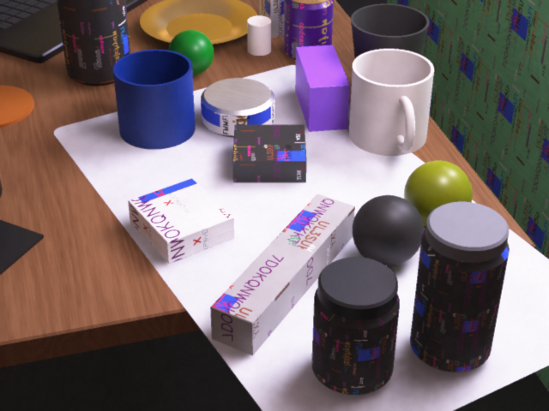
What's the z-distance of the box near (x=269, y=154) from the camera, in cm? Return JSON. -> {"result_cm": 102.6}
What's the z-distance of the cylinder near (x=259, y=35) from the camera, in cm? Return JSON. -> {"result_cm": 125.4}
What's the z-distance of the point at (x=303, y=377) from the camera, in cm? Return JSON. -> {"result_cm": 80.2}
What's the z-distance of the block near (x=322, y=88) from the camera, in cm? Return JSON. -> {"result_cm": 108.6}
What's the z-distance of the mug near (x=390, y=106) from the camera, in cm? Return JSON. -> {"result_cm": 104.0}
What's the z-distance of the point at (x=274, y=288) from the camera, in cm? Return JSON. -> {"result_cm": 83.4}
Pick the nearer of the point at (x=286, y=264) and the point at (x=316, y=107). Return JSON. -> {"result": "point at (x=286, y=264)"}
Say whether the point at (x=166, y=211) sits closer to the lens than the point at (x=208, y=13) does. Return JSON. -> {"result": true}
